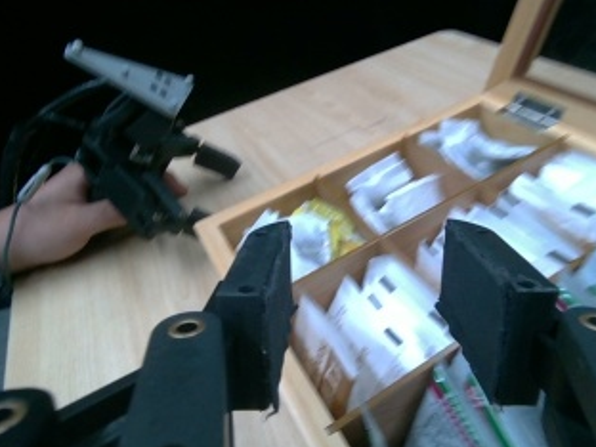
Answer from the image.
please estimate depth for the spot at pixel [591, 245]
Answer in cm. 18.0
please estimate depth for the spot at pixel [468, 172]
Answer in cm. 23.7
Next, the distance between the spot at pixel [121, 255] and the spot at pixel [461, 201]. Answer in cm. 27.8
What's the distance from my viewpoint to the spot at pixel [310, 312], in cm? 20.4
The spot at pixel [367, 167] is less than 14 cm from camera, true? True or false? false
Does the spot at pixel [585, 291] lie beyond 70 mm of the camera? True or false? true
